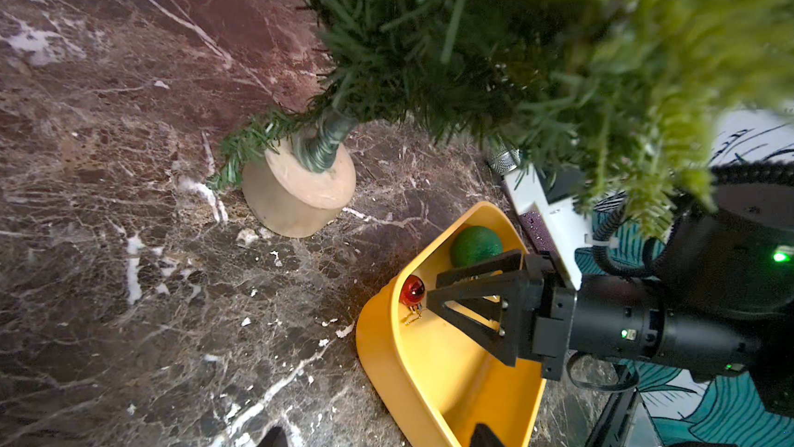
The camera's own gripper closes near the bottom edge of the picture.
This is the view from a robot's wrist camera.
- Must the end effector translate rightward to align with the glittery green ball near (474, 245)?
- Yes
- What's the distance from my viewpoint to the yellow tray near (388, 340), in inches?
- 7.9 inches
- Along the line the hand is pointing, how far ahead of the fingertips does the glittery green ball near (474, 245) lie, in inches?
- 9.5 inches
- Give me the side offset to the yellow tray near (388, 340), measured from the fingertips. (in inches)
- Right: 0.3 inches
